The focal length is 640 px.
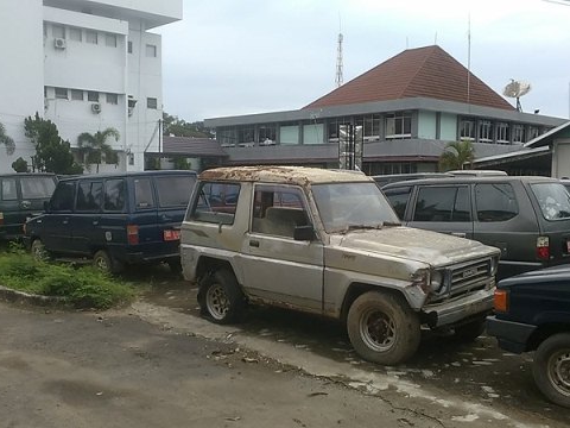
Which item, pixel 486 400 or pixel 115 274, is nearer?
pixel 486 400

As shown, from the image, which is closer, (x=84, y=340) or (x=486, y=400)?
(x=486, y=400)

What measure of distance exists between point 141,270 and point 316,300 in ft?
18.3

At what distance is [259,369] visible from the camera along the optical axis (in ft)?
19.8

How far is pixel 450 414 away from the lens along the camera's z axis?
4849 millimetres

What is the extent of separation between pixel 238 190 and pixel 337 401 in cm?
316

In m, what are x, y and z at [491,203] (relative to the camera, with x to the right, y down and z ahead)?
(2.51, -0.12, 7.70)

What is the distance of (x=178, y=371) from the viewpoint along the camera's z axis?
19.6ft

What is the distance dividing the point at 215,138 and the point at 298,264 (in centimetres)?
4574

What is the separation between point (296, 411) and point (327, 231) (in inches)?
84.6

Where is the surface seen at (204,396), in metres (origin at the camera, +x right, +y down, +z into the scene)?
(-0.66, 1.51, 5.28)

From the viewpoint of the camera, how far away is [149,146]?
157 feet

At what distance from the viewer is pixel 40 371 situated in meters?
5.98

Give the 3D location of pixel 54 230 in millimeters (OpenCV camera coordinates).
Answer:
(-4093, 284, 11313)

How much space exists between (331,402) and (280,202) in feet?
8.52

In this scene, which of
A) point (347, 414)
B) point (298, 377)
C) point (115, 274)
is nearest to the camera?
point (347, 414)

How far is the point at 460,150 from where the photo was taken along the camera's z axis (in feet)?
98.2

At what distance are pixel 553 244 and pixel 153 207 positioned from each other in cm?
587

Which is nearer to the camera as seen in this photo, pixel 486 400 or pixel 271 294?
pixel 486 400

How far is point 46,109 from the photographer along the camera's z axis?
42.1m

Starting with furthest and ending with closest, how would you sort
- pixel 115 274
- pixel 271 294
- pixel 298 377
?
pixel 115 274 → pixel 271 294 → pixel 298 377

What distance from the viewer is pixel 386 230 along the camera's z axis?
6863 millimetres

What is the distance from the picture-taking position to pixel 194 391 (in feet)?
17.7
